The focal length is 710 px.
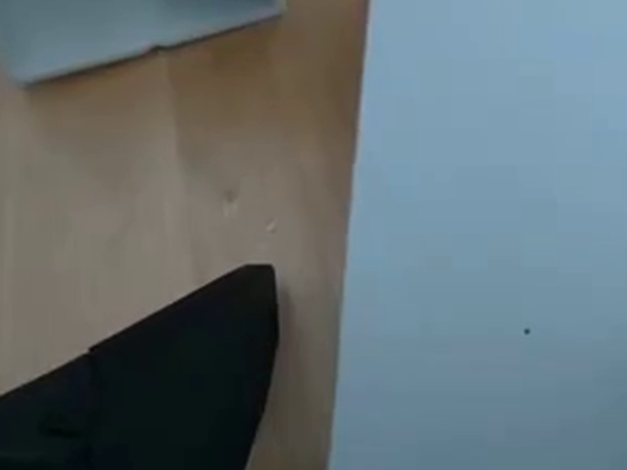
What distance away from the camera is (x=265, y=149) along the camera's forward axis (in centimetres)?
13.8

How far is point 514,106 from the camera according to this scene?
4.50 inches

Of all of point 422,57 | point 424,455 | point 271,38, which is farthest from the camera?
point 271,38

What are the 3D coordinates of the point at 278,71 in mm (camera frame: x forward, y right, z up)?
(143, -6, 32)

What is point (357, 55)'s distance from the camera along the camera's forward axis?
5.62 inches

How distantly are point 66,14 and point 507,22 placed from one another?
0.086m

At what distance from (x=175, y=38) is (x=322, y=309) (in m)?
0.061

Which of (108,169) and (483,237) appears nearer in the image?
(483,237)

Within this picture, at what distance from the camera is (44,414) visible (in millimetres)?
71

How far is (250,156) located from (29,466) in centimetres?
8.5

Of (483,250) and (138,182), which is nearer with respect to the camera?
(483,250)

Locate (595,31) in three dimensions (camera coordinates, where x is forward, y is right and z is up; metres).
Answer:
(0.118, 0.049, 0.035)

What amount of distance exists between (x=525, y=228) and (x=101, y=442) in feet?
0.218

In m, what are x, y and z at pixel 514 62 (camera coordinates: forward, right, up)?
(0.117, 0.034, 0.029)

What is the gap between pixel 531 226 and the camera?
107 mm

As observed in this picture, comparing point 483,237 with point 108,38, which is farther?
point 108,38

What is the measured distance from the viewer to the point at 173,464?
8.1 centimetres

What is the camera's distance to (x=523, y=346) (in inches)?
3.97

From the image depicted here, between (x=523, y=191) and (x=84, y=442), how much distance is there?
71mm

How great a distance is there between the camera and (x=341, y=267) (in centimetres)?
12.6

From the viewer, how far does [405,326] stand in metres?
0.104

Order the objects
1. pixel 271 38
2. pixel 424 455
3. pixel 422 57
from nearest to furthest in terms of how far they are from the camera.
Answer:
1. pixel 424 455
2. pixel 422 57
3. pixel 271 38

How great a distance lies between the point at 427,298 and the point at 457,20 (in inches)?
1.97
